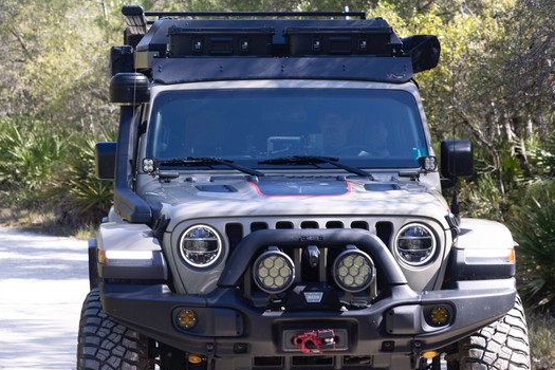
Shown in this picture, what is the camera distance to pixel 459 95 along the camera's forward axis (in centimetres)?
1303

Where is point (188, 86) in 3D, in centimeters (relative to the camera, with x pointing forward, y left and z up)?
(683, 54, 60)

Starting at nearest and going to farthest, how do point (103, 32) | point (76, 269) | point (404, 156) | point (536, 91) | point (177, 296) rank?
point (177, 296)
point (404, 156)
point (536, 91)
point (76, 269)
point (103, 32)

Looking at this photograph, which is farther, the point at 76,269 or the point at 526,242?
the point at 76,269

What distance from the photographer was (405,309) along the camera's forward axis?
5357 mm

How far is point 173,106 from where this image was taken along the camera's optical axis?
22.2 feet

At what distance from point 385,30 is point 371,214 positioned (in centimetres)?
214

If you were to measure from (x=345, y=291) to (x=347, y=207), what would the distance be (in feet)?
1.36

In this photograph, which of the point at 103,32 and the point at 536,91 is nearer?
the point at 536,91

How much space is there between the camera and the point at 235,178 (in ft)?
20.6

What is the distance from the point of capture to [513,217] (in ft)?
41.0

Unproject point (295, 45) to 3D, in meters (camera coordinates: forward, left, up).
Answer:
(7.26, -0.12, 0.89)

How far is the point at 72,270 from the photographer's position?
16.6m

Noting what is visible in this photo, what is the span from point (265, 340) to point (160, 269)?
24.2 inches

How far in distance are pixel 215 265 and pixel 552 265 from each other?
236 inches

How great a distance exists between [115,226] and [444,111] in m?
8.09

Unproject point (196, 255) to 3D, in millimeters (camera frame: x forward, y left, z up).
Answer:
(5512, 393, -339)

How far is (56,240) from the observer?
20684 millimetres

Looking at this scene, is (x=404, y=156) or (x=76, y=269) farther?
(x=76, y=269)

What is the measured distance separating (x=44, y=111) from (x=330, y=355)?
75.1 feet

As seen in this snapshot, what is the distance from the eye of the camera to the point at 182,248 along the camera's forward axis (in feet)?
18.1

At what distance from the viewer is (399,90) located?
6927mm

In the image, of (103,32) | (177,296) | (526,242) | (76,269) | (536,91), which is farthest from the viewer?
(103,32)
